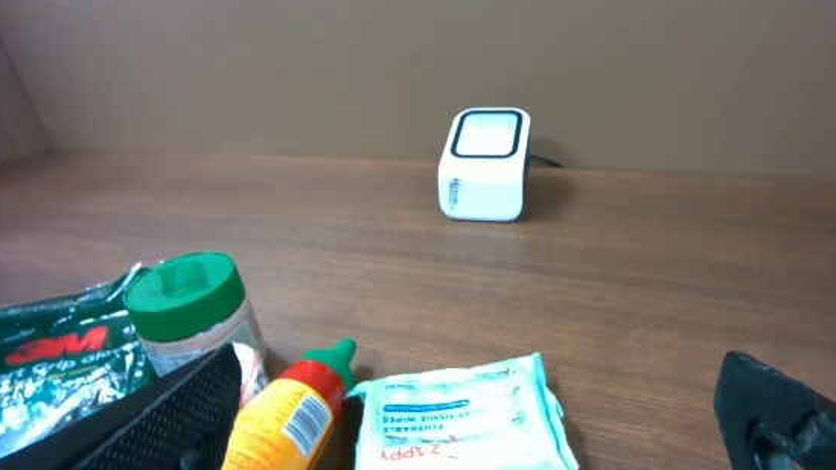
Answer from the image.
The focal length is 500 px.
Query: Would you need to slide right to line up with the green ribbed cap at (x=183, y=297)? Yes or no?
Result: no
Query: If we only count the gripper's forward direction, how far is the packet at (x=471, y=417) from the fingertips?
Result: 12.6 cm
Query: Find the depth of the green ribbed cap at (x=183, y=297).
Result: 29.7 cm
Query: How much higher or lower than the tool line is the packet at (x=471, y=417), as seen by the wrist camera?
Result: down: 15.5 cm
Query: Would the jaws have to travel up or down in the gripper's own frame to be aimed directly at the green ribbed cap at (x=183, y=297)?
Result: down
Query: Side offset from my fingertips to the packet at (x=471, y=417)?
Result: left: 0.5 cm
